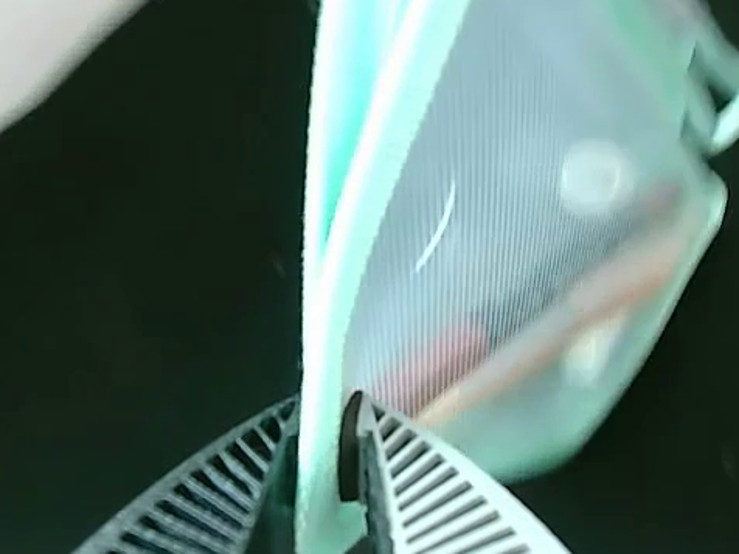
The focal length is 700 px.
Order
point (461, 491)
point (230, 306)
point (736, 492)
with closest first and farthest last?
point (461, 491) < point (736, 492) < point (230, 306)

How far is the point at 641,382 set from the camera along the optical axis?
28.7 centimetres

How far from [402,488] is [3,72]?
0.436m

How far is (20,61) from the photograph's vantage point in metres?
0.442

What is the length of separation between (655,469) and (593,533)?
0.036 meters

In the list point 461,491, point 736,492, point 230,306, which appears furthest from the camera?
point 230,306

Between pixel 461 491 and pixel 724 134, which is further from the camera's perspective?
pixel 724 134

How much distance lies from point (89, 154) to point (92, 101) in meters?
0.033

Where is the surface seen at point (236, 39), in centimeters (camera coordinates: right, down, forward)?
(-7.4, -13.3, 40.4)

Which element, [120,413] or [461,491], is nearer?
[461,491]

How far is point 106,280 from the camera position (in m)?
0.409

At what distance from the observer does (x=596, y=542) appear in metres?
0.278

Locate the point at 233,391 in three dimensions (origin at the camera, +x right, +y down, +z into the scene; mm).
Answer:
(-70, 59, 361)

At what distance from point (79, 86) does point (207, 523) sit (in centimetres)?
40.5

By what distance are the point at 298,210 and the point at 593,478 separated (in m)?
0.195

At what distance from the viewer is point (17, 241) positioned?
1.441 feet

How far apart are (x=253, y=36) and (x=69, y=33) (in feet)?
0.424

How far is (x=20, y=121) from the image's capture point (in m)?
0.455

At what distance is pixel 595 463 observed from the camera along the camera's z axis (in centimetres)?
28.5

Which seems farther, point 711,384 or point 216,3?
point 216,3

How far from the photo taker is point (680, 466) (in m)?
0.274

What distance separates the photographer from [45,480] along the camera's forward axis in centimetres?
39.2

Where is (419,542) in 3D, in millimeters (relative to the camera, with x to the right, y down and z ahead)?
(7, 36, 93)
